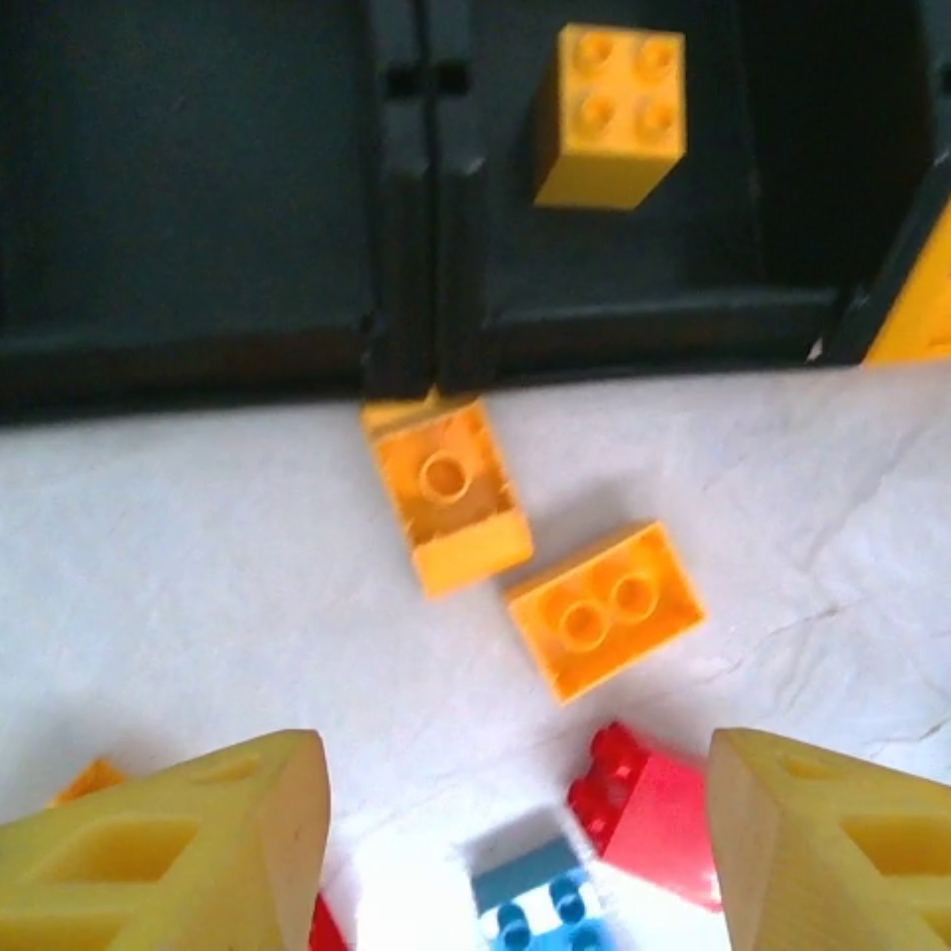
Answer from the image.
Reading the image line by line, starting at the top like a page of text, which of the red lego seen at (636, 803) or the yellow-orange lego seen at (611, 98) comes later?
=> the red lego
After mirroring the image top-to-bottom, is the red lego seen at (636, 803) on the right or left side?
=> right
